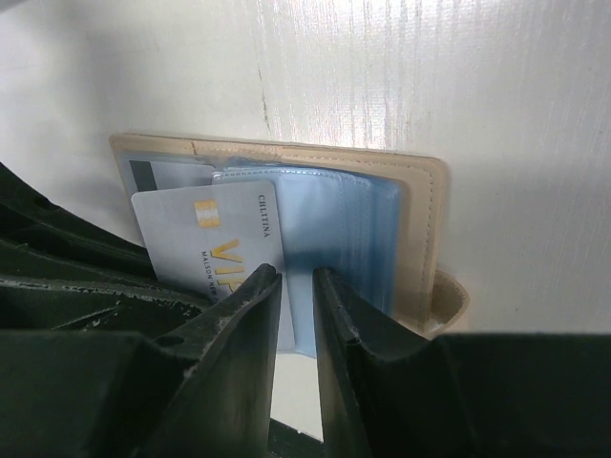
the card holder near (x=431, y=300) side-to-side offset: Right by 48mm.
